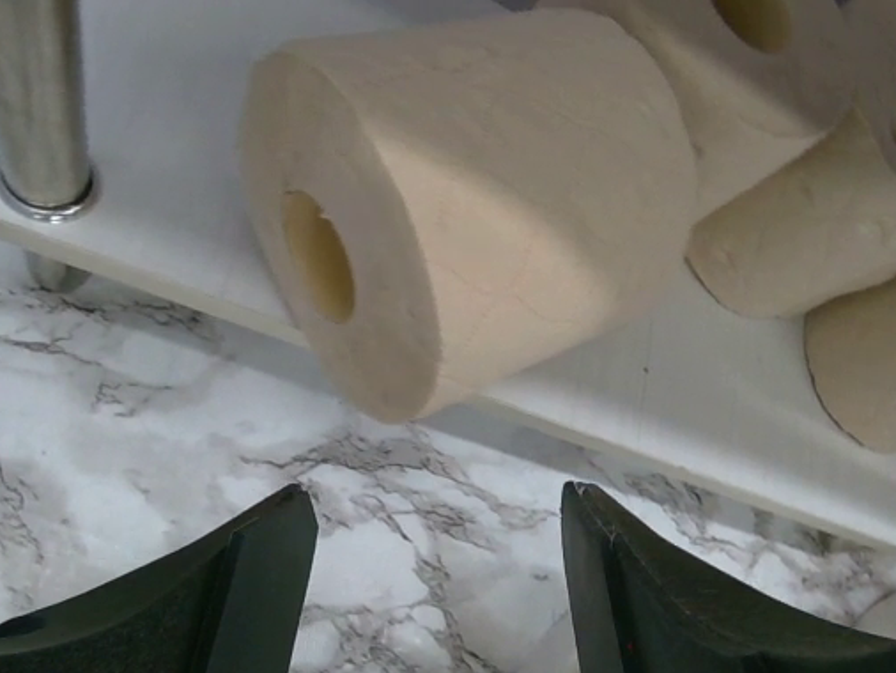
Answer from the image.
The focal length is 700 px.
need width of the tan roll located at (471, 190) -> Best guess: 9.8cm.
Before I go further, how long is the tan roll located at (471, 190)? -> It's 14.1cm long.
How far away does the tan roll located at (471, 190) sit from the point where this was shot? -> It's about 17.1cm away.
